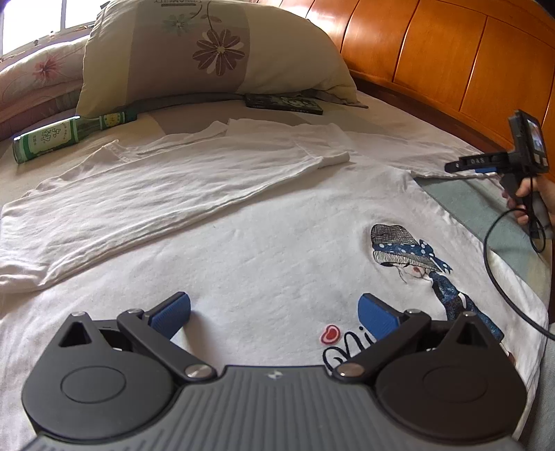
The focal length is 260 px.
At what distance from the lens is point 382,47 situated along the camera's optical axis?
2.250 ft

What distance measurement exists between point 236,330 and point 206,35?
524 mm

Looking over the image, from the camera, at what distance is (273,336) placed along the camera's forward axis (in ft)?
0.463

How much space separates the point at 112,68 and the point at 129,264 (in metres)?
0.417

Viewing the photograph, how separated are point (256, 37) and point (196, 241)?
49.2cm

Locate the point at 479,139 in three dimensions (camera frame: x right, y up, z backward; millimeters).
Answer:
(603, 279, -545)

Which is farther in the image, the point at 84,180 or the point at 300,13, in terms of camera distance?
the point at 300,13

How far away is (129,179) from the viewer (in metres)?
0.240

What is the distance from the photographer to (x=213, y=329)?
140 millimetres

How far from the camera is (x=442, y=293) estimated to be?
0.575ft

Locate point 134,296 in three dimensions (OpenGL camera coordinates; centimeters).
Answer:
(-9.2, -4.1, -14.7)

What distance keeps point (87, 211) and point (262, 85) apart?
450mm

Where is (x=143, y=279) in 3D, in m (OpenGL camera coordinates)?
(-0.089, -0.031, -0.158)

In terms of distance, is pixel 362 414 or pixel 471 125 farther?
pixel 471 125

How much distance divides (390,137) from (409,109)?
1.411 feet

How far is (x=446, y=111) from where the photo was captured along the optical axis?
0.597 metres

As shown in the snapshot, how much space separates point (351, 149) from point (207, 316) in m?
0.301

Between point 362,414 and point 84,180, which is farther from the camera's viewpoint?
point 84,180

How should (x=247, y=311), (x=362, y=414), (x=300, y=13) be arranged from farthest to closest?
(x=300, y=13)
(x=247, y=311)
(x=362, y=414)

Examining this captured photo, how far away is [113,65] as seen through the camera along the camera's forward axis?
332 mm

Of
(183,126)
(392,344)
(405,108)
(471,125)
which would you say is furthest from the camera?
(405,108)

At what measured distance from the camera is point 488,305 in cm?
16.7

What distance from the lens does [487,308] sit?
0.541 ft
